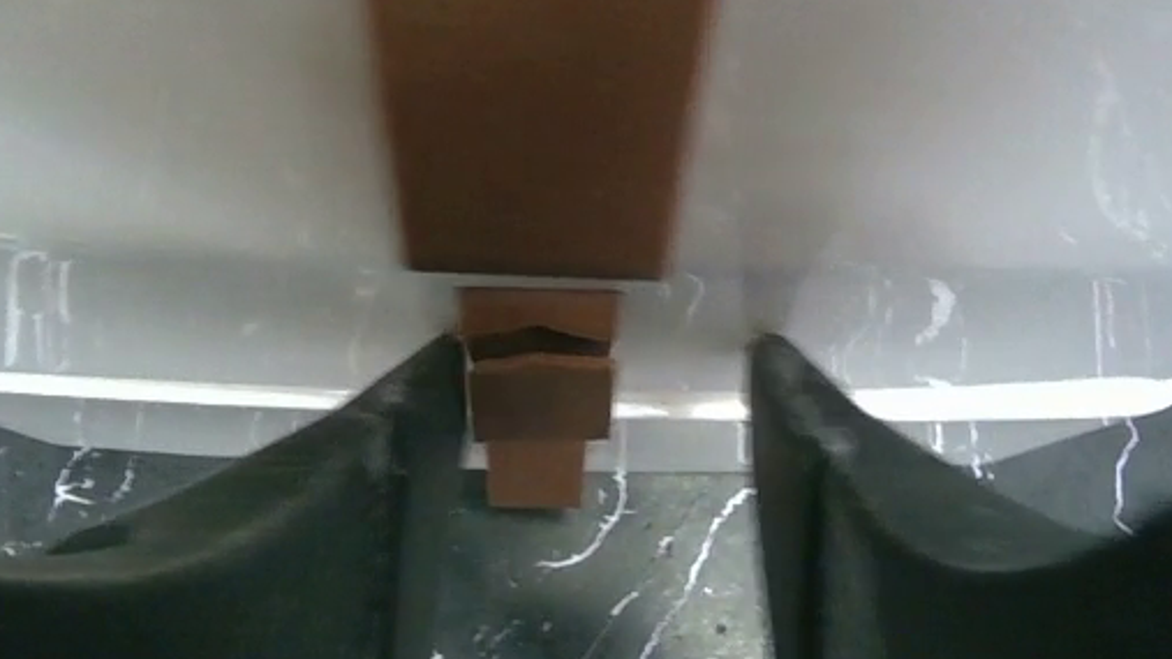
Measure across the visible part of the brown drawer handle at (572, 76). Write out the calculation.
True size ≈ 2.2 cm
Edge pixels: (374, 63), (699, 85)
Apparent size = sqrt((699 - 374)^2 + (85 - 63)^2) = 326 px
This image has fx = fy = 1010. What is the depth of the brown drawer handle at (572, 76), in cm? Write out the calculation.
Distance = focal length * true size / apparent size = 1010 * 2.2 / 326 = 6.8 cm
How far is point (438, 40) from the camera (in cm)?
6.6
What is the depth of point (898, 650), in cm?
6.2
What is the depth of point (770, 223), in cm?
9.7
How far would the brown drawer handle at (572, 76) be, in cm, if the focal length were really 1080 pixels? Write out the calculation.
Distance = focal length * true size / apparent size = 1080 * 2.2 / 326 = 7.3 cm
